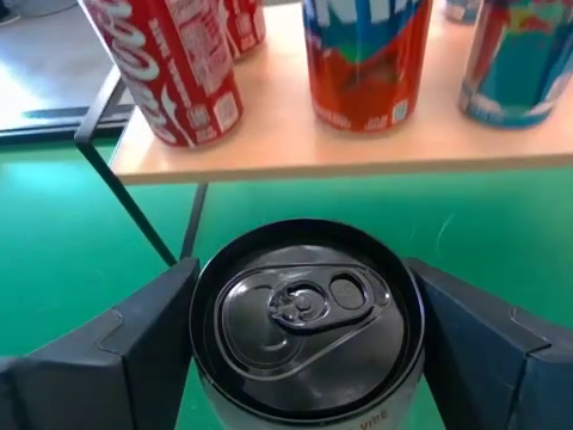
The point at column 566, row 135 lies at roughly 21.9 cm from the camera.
The z-distance from the camera to the point at column 392, row 65 is 19.7 cm.
Between the point at column 406, row 87 and the point at column 152, row 405, the one lying at greater depth is the point at column 406, row 87.
Of the point at column 211, row 214 and the point at column 199, row 394, the one with the larger depth is the point at column 211, row 214.
The camera depth at the point at column 412, row 157 is 22.6 cm.
Measured point to point, the point at column 406, row 87 and the point at column 392, row 65 are 2.2 cm apart.
